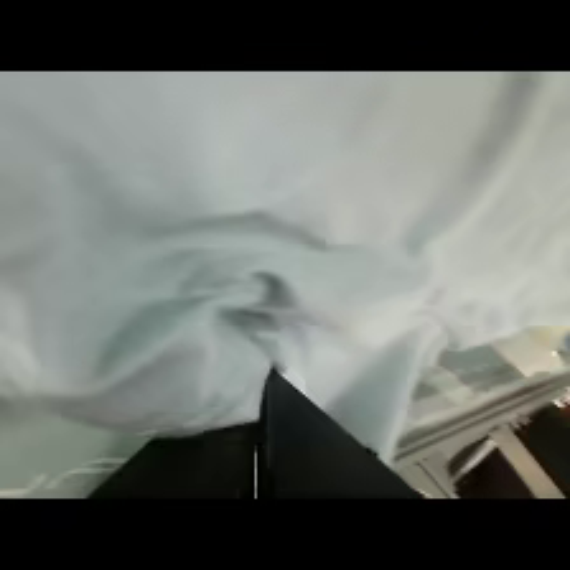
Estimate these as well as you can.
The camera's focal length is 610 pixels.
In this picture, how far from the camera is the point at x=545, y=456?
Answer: 21.4 inches
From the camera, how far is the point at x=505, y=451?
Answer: 21.7 inches
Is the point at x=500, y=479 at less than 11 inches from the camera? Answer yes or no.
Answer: No
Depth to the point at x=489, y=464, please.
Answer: 22.0 inches
